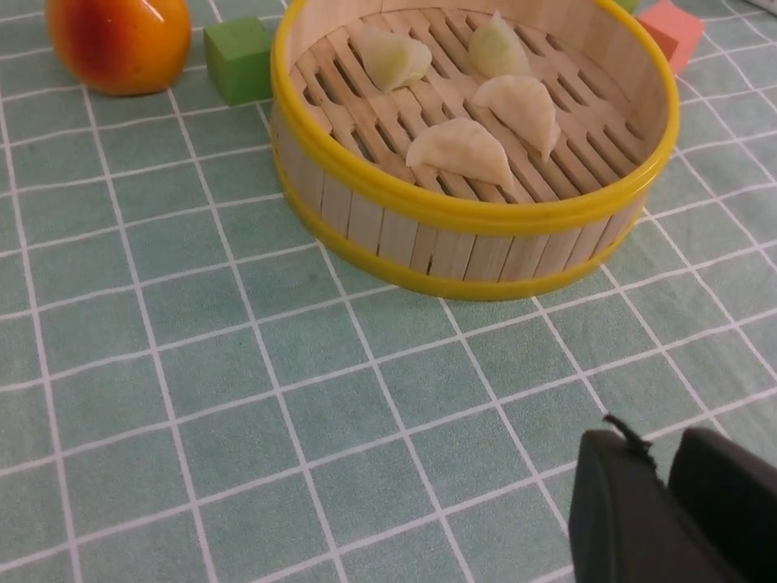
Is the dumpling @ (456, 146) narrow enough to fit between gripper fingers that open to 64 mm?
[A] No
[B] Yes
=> [B]
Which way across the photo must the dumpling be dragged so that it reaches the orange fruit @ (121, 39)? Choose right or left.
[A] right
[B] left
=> [B]
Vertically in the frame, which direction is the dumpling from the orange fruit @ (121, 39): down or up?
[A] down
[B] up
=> [A]
